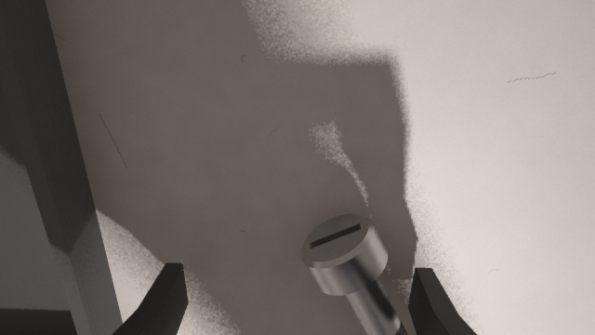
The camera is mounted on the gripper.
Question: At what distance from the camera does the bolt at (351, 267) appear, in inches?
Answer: Roughly 5.1in from the viewpoint.

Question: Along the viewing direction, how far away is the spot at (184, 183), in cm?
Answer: 15.4cm, roughly.

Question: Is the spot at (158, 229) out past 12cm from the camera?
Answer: yes

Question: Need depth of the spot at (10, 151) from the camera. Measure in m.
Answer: The depth is 0.148m.

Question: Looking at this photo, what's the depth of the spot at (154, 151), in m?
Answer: 0.148m.

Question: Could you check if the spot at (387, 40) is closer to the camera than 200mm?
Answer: yes

